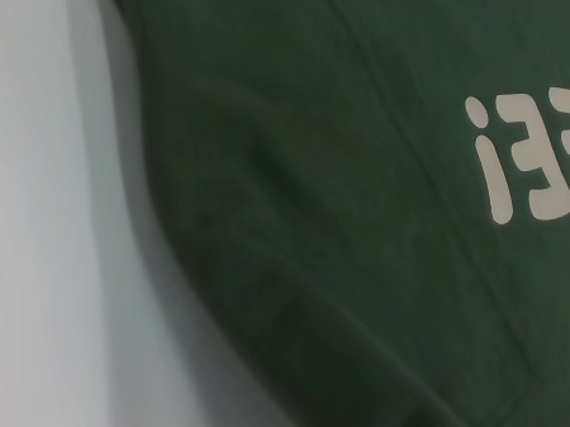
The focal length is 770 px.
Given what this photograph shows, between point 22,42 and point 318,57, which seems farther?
point 318,57

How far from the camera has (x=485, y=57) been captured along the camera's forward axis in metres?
0.31

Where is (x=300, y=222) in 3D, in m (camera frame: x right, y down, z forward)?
(0.004, 0.002, 0.215)

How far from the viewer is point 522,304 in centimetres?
27.3

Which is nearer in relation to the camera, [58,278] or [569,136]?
[58,278]

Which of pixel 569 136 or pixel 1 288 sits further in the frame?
pixel 569 136

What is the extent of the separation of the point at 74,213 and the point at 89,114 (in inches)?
1.05

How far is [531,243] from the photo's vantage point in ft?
0.94

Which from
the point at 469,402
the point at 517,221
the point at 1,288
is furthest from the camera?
the point at 517,221

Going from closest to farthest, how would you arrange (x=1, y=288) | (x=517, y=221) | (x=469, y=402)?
(x=1, y=288) < (x=469, y=402) < (x=517, y=221)

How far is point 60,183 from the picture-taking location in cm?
18.5

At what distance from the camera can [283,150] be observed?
219 mm

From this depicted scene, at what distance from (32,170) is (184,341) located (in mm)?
55

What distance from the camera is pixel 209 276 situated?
0.20 meters

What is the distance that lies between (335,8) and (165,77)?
0.08 metres

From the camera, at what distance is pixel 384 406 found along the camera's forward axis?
0.21 meters

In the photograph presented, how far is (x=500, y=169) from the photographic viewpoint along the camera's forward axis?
0.29 metres

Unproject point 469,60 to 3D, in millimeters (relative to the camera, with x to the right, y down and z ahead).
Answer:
(72, -60, 298)

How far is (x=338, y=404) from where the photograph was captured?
8.07 inches

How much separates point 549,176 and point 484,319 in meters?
0.08

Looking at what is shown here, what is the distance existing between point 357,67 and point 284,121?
45mm

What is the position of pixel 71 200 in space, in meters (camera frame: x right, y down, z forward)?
(-0.051, -0.003, 0.186)

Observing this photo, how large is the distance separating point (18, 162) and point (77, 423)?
0.06m
